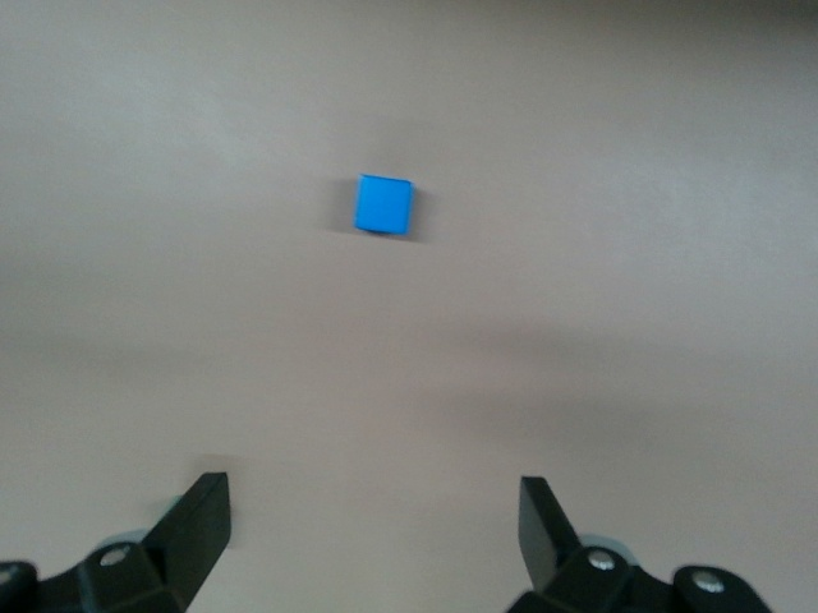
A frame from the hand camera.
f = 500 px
Input: Tell me how far into the scene the blue block at [385, 198] sits, measured from the camera. I need it in millimetres. Return JSON.
Output: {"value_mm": 458}
Input: To grasp the blue block at [385, 198], what opening width is needed (millimetres)? Return JSON.
Output: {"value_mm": 50}
